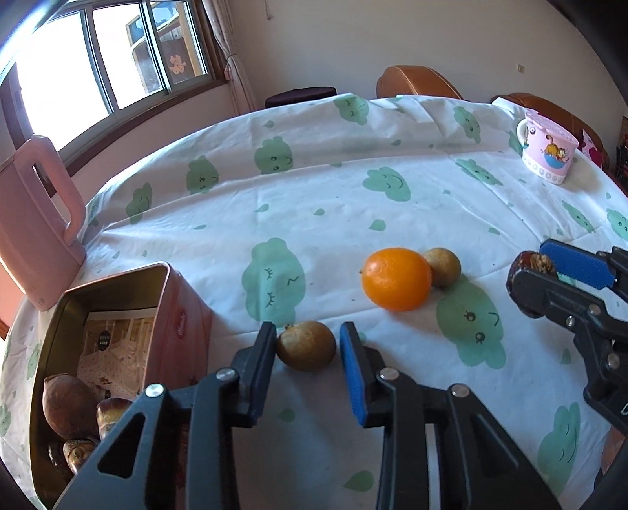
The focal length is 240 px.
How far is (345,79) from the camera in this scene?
1701mm

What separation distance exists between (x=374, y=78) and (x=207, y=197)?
7.580ft

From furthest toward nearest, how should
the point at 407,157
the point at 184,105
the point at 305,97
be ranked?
the point at 305,97 > the point at 184,105 > the point at 407,157

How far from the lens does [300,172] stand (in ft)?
0.82

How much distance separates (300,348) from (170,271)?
0.08m

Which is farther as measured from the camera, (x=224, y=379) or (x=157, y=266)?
(x=157, y=266)

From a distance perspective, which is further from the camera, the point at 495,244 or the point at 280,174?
the point at 280,174

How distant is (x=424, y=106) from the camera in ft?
0.82

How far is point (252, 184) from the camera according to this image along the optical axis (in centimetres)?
24.8

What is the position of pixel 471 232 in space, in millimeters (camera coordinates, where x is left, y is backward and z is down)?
(-130, -157, -29)

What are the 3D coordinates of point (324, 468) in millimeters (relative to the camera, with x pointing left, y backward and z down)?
(-8, -83, 93)

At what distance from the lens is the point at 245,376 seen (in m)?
0.07

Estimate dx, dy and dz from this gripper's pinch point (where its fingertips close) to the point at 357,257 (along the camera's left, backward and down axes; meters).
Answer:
(-0.034, -0.029, -0.043)

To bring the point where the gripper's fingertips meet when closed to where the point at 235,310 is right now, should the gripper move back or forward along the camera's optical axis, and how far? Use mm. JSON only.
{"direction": "forward", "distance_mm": 19}

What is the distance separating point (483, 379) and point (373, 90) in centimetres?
245.5

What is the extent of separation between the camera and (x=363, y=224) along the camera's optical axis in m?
0.18

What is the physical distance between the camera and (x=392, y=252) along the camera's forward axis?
12.3 centimetres

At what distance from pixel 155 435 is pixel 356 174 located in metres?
0.26

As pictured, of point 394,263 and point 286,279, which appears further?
point 286,279

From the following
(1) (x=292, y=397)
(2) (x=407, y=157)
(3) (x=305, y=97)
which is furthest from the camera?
(3) (x=305, y=97)

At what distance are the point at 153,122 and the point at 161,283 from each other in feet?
4.76

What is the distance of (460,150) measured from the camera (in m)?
0.25

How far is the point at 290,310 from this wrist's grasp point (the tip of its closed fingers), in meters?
0.02

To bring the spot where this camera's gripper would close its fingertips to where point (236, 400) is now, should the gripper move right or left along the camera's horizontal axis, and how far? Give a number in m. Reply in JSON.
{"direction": "left", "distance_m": 0.022}

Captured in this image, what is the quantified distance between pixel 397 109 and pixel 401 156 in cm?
7.5

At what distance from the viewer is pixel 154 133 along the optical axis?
1.02 metres

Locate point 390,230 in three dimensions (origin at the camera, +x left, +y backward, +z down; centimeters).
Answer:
(-6.3, -17.2, -2.8)
